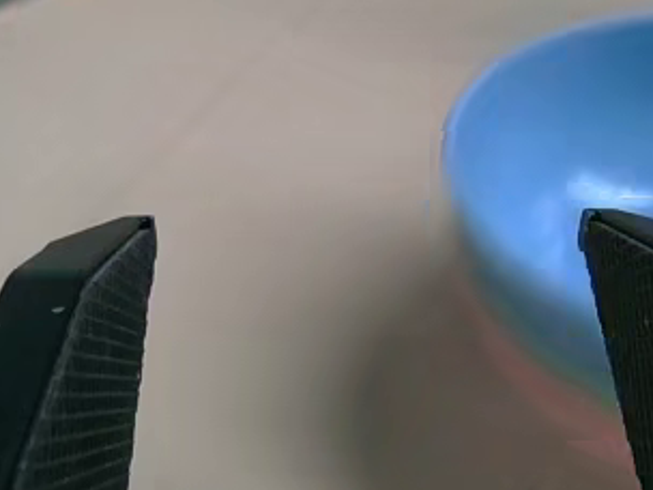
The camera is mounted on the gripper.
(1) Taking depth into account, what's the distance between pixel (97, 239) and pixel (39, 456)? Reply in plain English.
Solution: ~33 millimetres
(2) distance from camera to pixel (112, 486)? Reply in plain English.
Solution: 81 millimetres.
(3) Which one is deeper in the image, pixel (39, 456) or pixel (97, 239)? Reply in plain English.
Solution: Pixel (97, 239) is the farther one.
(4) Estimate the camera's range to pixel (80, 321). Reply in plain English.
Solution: Estimated at 73 millimetres.
